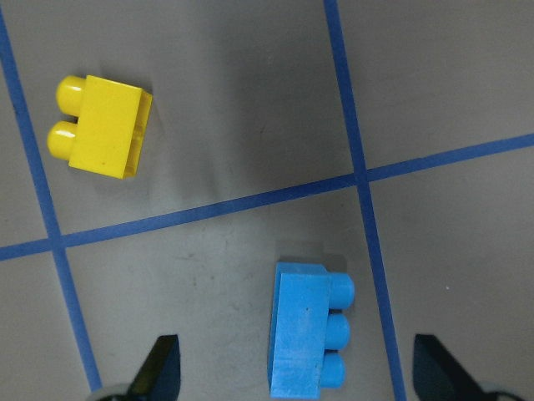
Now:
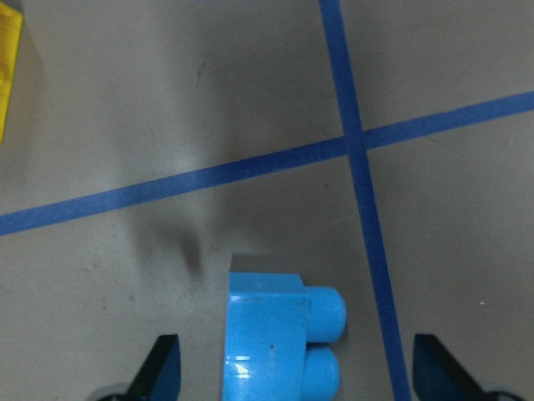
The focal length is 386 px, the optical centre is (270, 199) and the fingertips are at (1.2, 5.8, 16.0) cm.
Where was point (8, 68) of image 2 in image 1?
[142, 129]
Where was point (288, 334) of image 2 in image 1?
[317, 301]
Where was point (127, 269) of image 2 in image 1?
[210, 258]
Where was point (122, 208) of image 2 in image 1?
[209, 218]
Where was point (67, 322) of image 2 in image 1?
[169, 294]
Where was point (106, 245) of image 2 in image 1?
[198, 242]
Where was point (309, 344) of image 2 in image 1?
[330, 310]
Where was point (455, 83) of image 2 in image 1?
[428, 139]
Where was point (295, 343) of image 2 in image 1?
[322, 308]
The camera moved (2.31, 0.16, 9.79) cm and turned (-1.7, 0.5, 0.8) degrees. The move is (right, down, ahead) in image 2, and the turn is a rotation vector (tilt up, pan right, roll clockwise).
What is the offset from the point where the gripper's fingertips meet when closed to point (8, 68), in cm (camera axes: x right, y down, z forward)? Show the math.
Same point in image 1: (142, 129)
Lens distortion: small
Corrected for the turn = (142, 129) rotated by (1.7, -0.5, -0.8) degrees = (136, 119)
Parallax in x = 136 - 8 = 128 px
Pixels from centre = 136 - 270 = -134 px
Depth = (focal length * move right - pixels from centre * move ahead) / parallax = (386 * 2.31 - (-134) * 9.79) / 128 = (891.66 - (-1311.86)) / 128 = 2203.52 / 128 = 17.2 cm
Right of the camera = (x - centre x) * depth / focal length = (8 - 270) * 17.2 / 386 = -11.7 cm
Down from the camera = (y - centre y) * depth / focal length = (68 - 199) * 17.2 / 386 = -5.8 cm
Offset = (right, down, depth) - fingertips = (-11.7, -5.8, 17.2) - (1.2, 5.8, 16.0) = (-12.9, -11.6, 1.2) cm
If I closed now, would that point be between the fingertips? no
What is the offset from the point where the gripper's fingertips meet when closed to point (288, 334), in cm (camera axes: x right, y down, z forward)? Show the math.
Same point in image 1: (317, 301)
Lens distortion: small
Corrected for the turn = (317, 301) rotated by (1.7, -0.5, -0.8) degrees = (315, 288)
Parallax in y = 288 - 334 = -46 px
Pixels from centre = 288 - 199 = 89 px
Depth = (focal length * move down - pixels from centre * move ahead) / parallax = (386 * 0.16 - 89 * 9.79) / (-46) = (61.76 - 871.31) / (-46) = -809.55 / (-46) = 17.6 cm
Right of the camera = (x - centre x) * depth / focal length = (288 - 270) * 17.6 / 386 = 0.8 cm
Down from the camera = (y - centre y) * depth / focal length = (334 - 199) * 17.6 / 386 = 6.2 cm
Offset = (right, down, depth) - fingertips = (0.8, 6.2, 17.6) - (1.2, 5.8, 16.0) = (-0.4, 0.4, 1.6) cm
If I closed now, would that point be between the fingertips? no
